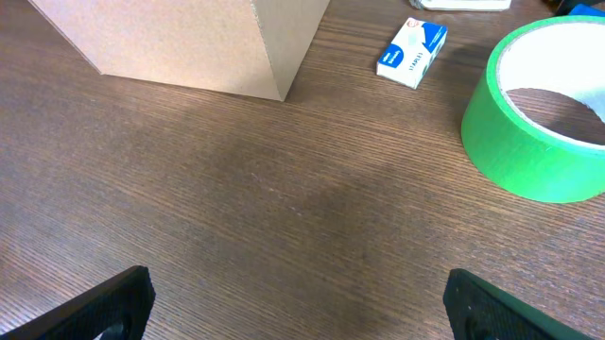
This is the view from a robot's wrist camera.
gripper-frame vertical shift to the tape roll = up: 11 mm
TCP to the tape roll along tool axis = 65 mm
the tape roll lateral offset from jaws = right: 120 mm
